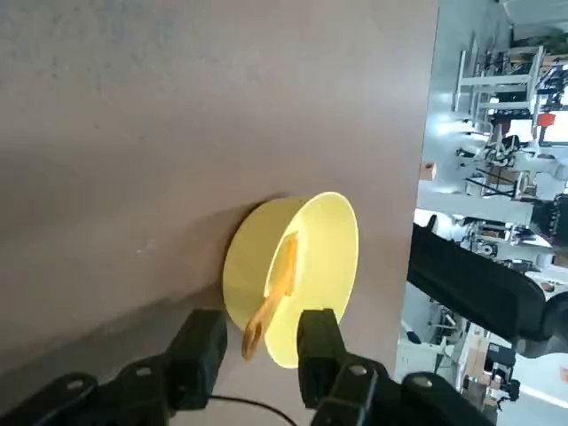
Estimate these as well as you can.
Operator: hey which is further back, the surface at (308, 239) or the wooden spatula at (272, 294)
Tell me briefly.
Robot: Probably the surface at (308, 239).
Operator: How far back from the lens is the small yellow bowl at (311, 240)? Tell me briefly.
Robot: Estimated at 0.281 m.
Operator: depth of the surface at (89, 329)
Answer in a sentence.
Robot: The surface at (89, 329) sits about 0.153 m away.
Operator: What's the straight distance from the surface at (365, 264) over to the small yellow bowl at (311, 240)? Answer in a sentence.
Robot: I get 0.161 m.
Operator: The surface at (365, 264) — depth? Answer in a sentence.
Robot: The camera is 0.419 m from the surface at (365, 264).
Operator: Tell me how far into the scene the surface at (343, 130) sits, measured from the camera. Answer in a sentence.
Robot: It's about 0.317 m away.
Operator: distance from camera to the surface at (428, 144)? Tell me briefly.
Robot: About 3.291 m.
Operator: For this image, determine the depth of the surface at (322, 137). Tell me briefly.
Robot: 0.289 m or so.
